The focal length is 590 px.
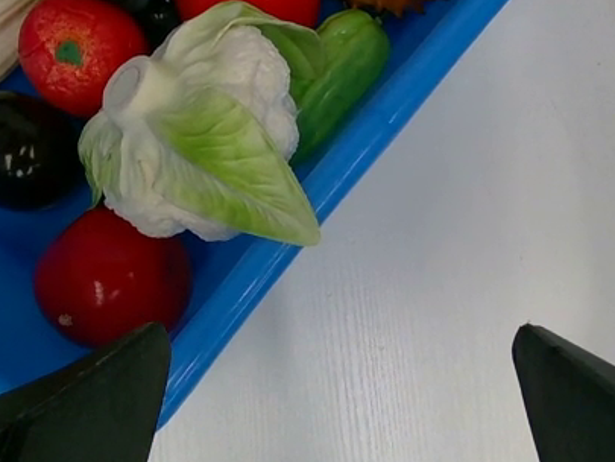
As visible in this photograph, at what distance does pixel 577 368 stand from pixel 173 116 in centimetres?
19.3

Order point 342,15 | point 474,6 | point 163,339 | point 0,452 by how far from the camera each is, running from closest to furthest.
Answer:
point 0,452
point 163,339
point 474,6
point 342,15

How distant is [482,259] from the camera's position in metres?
0.385

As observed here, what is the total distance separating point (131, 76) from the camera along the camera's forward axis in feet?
0.881

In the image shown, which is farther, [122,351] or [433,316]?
[433,316]

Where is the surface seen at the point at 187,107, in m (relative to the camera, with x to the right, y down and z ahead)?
(-0.049, -0.051, 0.252)

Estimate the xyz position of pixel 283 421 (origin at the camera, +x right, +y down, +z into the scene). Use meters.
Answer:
(-0.015, 0.118, 0.361)

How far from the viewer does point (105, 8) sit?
1.036 ft

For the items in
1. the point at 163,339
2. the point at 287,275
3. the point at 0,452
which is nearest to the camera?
the point at 0,452

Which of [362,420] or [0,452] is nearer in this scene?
[0,452]

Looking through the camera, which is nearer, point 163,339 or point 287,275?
point 163,339

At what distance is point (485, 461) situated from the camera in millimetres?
370

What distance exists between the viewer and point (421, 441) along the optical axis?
14.45 inches

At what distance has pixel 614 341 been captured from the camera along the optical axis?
1.271 feet

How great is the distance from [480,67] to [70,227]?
277mm

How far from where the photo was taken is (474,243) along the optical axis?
0.385 m

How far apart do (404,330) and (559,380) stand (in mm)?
260

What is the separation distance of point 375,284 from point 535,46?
201 millimetres

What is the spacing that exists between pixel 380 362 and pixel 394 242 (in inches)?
3.04

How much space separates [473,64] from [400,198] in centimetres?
10.7

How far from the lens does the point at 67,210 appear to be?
35.5cm

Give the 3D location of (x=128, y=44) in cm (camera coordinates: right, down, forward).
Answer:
(-9.2, -9.6, 31.9)

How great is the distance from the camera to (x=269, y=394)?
1.187 ft
